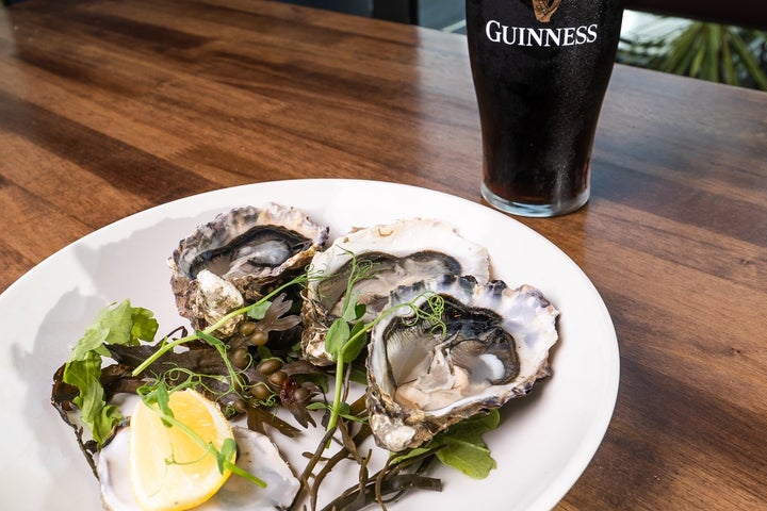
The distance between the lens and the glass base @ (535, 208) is 60.6 cm.
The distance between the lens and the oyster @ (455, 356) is 43.6 cm.
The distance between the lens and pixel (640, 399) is 45.7 cm.
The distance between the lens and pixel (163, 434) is 39.5 cm.
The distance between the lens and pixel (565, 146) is 57.3 cm.
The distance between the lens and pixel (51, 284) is 48.7 cm.
